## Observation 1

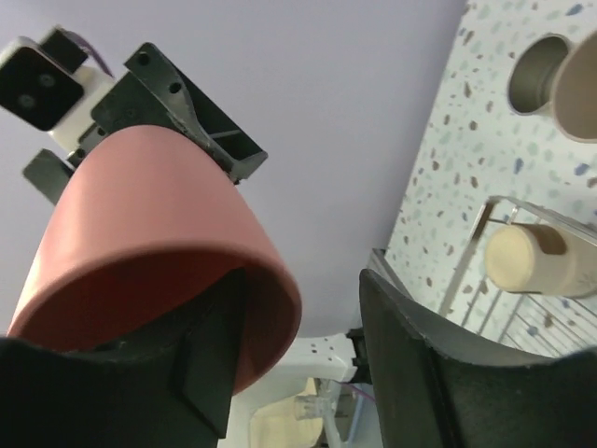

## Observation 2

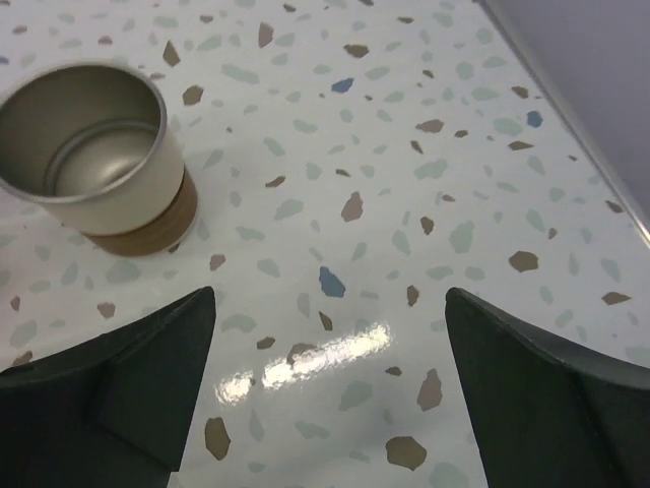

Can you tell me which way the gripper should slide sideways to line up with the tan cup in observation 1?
right

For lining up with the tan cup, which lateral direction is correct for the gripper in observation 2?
left

